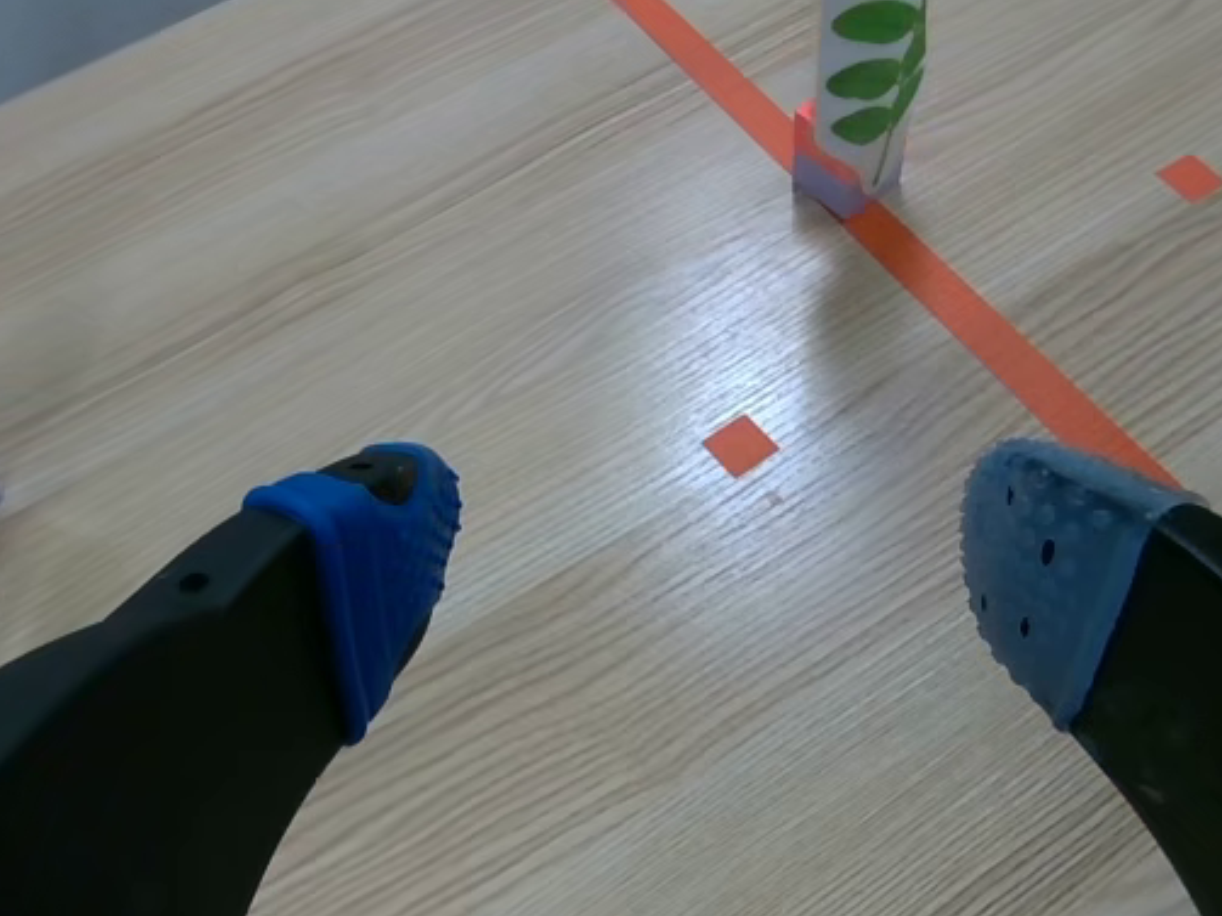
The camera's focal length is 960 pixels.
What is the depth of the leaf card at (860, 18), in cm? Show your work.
True size ≈ 3.4 cm
Endpoints: (825, 16), (924, 22)
Size in the image = √((924 − 825)² + (22 − 16)²) = 99 px
Depth = focal length × true size / size in the image = 960 × 3.4 / 99 = 33.0 cm
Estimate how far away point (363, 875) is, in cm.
28.6
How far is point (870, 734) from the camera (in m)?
0.290
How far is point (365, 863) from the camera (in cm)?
28.8
